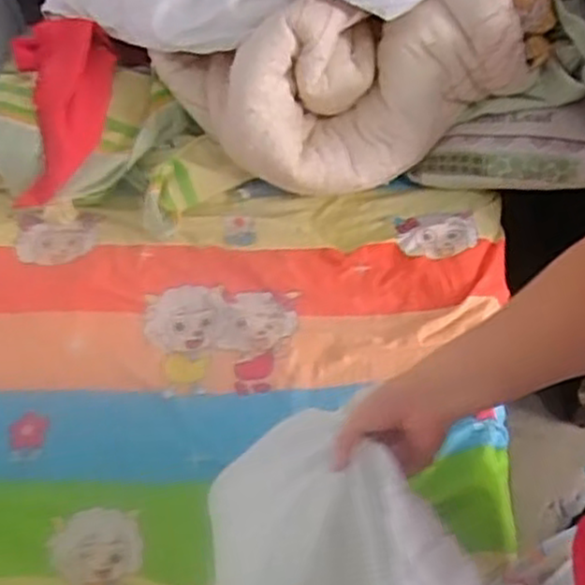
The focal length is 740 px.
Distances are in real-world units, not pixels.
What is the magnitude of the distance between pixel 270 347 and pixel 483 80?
0.541m

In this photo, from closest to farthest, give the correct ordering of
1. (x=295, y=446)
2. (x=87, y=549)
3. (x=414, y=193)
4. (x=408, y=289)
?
(x=295, y=446)
(x=87, y=549)
(x=408, y=289)
(x=414, y=193)

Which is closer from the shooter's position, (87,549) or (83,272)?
(87,549)

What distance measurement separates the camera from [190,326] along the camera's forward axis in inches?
45.56

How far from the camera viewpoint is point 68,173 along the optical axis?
131.1 centimetres

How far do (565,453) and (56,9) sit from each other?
4.331 feet

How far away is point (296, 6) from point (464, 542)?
2.652 feet

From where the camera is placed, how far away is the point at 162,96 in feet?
4.374

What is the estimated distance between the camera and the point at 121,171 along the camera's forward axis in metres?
1.294

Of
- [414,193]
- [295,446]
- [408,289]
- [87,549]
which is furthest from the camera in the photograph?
[414,193]

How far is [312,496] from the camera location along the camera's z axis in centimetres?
67.1

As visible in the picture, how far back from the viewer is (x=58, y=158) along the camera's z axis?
1.300 metres

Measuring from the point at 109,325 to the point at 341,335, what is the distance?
1.206 feet

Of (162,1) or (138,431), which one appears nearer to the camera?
(138,431)

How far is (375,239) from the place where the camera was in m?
1.231

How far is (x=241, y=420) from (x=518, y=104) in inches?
26.91

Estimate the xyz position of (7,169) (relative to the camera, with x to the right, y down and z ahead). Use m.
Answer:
(-0.469, -0.203, 1.256)

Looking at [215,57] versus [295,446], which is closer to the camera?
[295,446]

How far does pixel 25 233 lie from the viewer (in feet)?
4.330

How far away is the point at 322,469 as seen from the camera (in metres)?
0.689

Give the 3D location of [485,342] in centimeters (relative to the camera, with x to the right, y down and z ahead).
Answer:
(15.2, 3.9, 57.8)

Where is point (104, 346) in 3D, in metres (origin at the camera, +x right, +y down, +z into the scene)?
(-0.284, 0.082, 1.148)

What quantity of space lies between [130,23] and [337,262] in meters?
0.557
